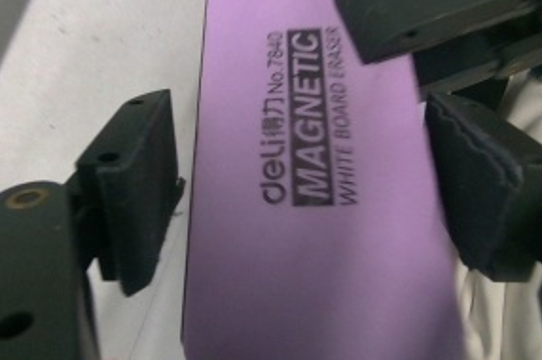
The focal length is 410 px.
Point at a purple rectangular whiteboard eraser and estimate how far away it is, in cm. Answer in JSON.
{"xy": [321, 298], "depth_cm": 8.8}
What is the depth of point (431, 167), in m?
0.10
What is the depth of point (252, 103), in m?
0.10
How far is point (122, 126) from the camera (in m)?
0.09
